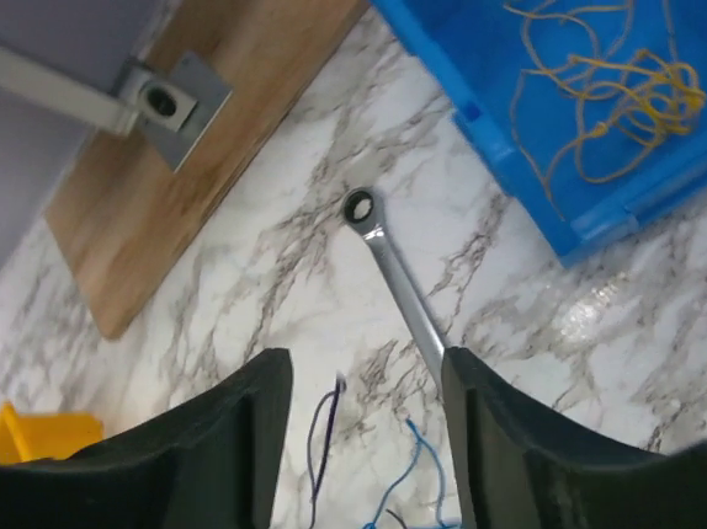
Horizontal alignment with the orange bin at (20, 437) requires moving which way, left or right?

Left

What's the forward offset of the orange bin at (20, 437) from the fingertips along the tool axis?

Approximately 0.092 m

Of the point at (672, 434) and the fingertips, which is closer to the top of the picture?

The fingertips

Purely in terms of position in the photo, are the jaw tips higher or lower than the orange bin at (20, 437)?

Higher

